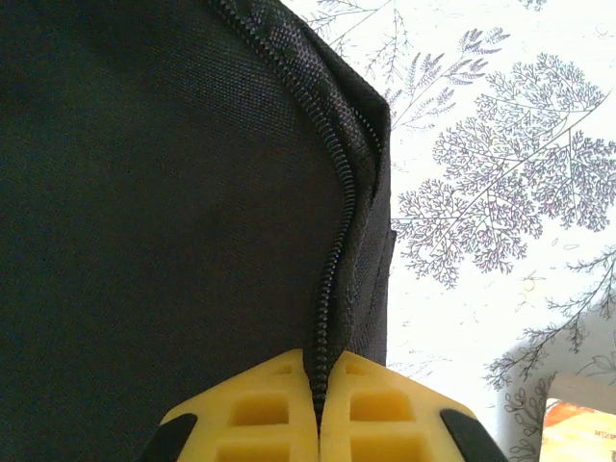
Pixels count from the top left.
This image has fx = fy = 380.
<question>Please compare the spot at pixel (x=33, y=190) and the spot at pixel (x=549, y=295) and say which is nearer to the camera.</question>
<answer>Pretty sure it's the spot at pixel (x=33, y=190).</answer>
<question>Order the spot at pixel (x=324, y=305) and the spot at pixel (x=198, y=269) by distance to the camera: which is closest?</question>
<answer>The spot at pixel (x=324, y=305).</answer>
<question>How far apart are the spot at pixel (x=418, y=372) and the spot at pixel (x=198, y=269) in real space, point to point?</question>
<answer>The distance is about 12.6cm.</answer>
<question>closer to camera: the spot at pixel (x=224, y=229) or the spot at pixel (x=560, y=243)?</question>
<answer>The spot at pixel (x=224, y=229) sits closer.</answer>
